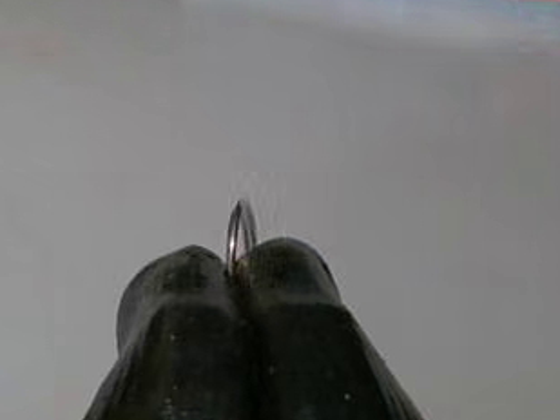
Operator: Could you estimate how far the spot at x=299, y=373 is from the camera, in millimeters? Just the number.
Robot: 66
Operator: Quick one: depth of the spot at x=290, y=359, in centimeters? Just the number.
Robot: 6.7
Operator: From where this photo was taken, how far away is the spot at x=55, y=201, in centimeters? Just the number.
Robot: 24.7
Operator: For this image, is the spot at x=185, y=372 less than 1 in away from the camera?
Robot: no
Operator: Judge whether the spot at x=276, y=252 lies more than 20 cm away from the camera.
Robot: no
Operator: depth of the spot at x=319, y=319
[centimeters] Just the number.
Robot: 7.2
